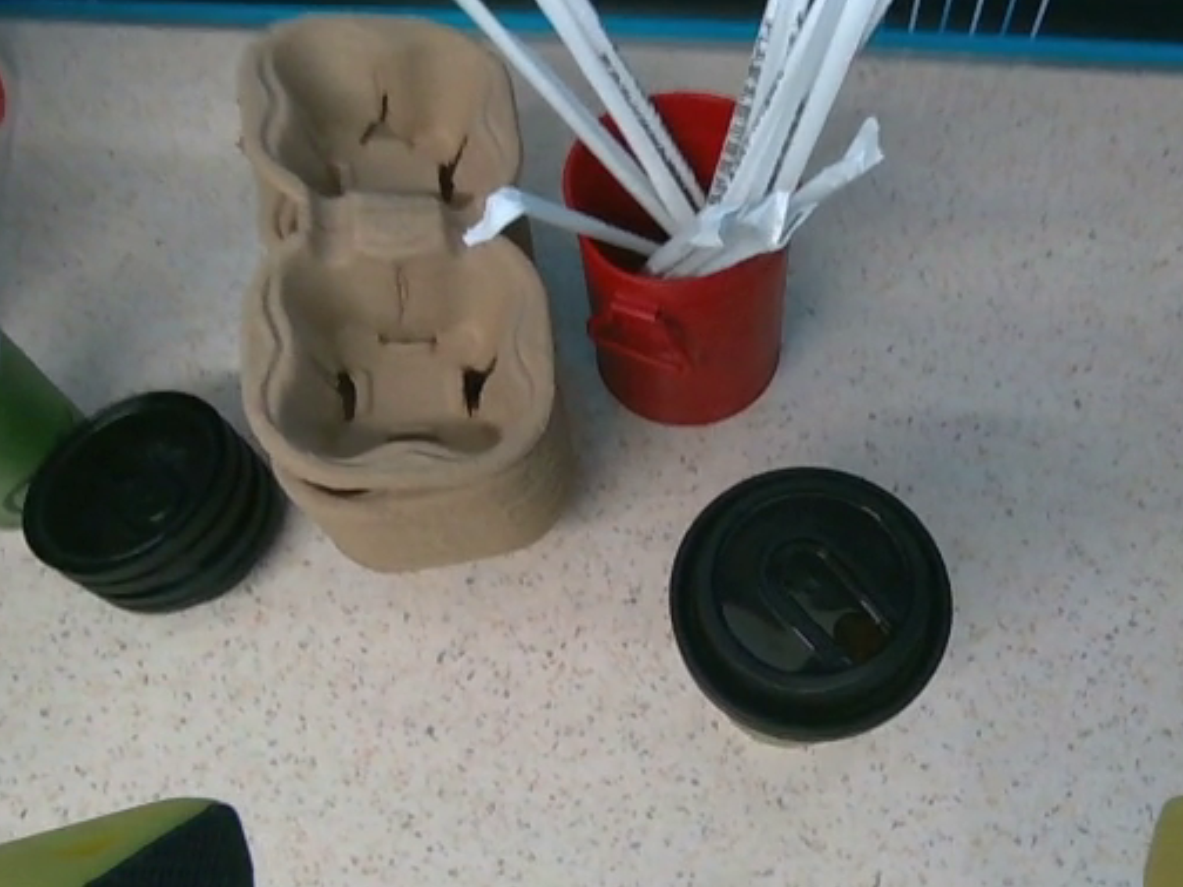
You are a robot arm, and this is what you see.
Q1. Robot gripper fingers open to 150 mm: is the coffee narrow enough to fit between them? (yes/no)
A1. yes

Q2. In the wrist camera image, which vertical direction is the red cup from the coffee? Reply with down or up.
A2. up

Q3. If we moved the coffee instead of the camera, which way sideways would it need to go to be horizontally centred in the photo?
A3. left

